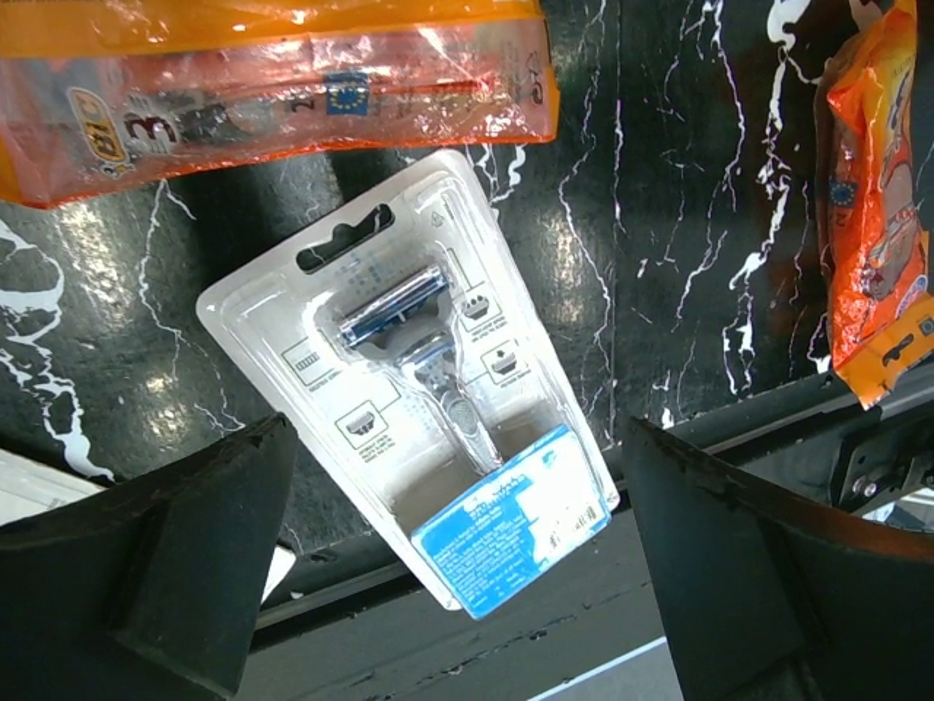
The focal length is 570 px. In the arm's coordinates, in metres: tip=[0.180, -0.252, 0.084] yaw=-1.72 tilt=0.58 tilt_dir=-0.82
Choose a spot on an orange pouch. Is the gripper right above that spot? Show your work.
Orange pouch: at (880, 303)
Where the gripper would land: (400, 345)
Offset right in the image: about 0.229 m
Offset up in the image: about -0.004 m
Image right, in the arm's axes = (cos(yaw), sin(yaw)) = (cos(-1.72), sin(-1.72)) = (-0.149, -0.989)
Image up, in the arm's axes = (-sin(yaw), cos(yaw)) = (0.989, -0.149)
Move = offset right * image right + offset up * image up = 0.229 * (-0.149, -0.989) + (-0.004) * (0.989, -0.149) = (-0.038, -0.226) m
Target = tip + move = (0.180, -0.252) + (-0.038, -0.226) = (0.142, -0.478) m
Length of the move = sqrt((-0.038)^2 + (-0.226)^2) = 0.229 m
Lined up (within 0.02 m)? 0.229 >= 0.02, so no
